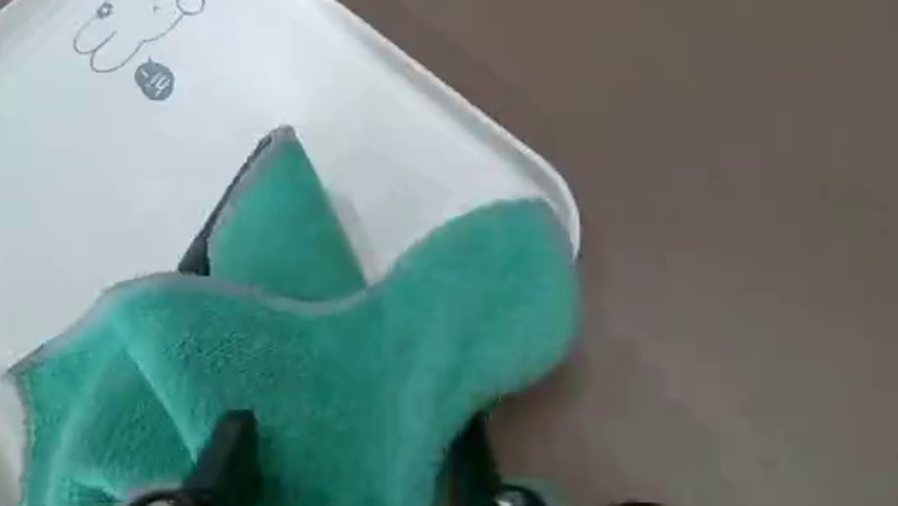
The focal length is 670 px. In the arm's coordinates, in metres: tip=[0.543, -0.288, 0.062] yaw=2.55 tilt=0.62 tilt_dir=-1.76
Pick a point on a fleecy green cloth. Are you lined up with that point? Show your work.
Fleecy green cloth: pixel (303, 373)
Spot straight below the gripper: (355, 435)
Error right in the image ≈ -0.010 m
Error up in the image ≈ 0.013 m
Image right, in the arm's axes = (cos(yaw), sin(yaw)) = (cos(2.55), sin(2.55)) = (-0.830, 0.558)
Image up, in the arm's axes = (-sin(yaw), cos(yaw)) = (-0.558, -0.830)
Move = error right · image right + error up · image up = -0.010 · (-0.830, 0.558) + 0.013 · (-0.558, -0.830) = (0.001, -0.016) m
Target = tip + move = (0.543, -0.288) + (0.001, -0.016) = (0.544, -0.304) m
Distance to move = √(0.001² + (-0.016)²) = 0.016 m
Lined up (within 0.02 m)? 0.016 < 0.02, so yes
